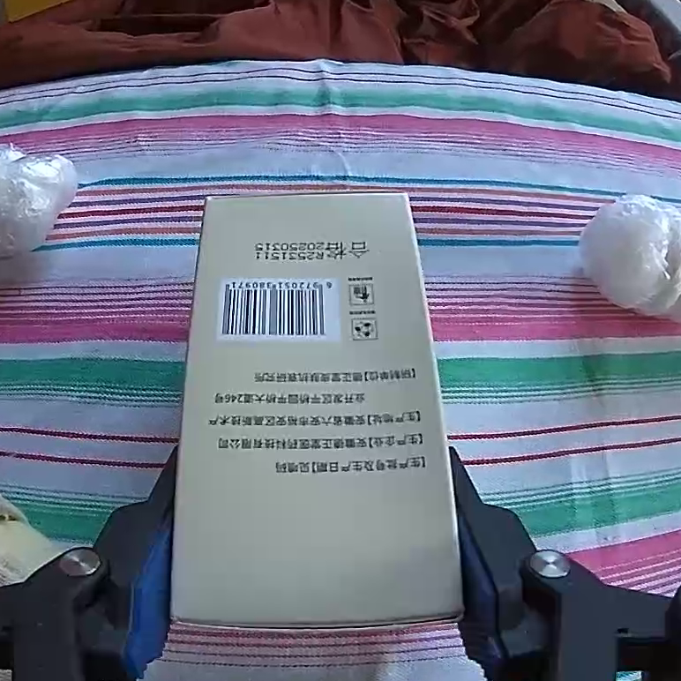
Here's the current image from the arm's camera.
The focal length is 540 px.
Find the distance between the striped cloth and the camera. The camera is separated from the striped cloth by 15.5cm.
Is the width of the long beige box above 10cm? No
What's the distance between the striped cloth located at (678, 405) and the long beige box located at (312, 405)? A straight line from the striped cloth to the long beige box would be 13.9cm long.
